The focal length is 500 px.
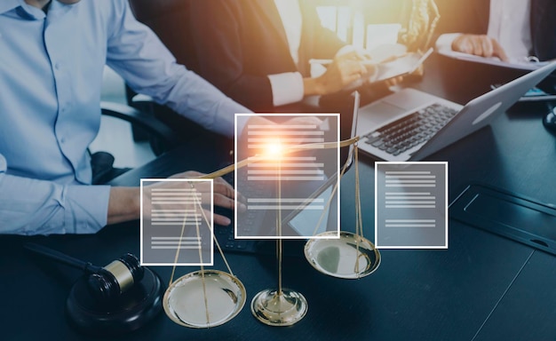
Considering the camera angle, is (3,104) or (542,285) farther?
(3,104)

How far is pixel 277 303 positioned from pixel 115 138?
2.47 meters

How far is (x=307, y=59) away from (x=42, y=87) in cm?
112

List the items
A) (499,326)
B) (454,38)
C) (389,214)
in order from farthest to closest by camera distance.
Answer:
1. (454,38)
2. (389,214)
3. (499,326)

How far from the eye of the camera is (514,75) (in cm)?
161

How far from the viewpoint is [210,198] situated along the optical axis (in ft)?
3.48

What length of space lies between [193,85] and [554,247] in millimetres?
1029

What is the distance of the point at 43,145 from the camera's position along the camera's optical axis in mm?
1189

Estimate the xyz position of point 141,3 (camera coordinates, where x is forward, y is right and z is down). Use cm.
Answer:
(155, -42, -52)

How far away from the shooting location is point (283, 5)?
1810 mm

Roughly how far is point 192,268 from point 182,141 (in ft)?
2.10

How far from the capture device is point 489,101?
3.70ft

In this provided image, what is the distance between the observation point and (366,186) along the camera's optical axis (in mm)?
1157

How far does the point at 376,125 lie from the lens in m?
1.39

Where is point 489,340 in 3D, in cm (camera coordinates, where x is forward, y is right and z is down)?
(77, 33, 26)

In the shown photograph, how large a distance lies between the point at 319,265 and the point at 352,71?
0.99 m

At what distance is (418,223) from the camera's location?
1.04 metres

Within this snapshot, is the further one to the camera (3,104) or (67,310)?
(3,104)

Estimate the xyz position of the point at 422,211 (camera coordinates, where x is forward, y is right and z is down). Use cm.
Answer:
(107, 31, 9)

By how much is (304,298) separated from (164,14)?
1.15 metres

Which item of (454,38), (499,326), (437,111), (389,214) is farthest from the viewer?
(454,38)

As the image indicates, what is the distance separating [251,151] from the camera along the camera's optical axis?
135 cm

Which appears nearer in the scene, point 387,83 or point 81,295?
point 81,295
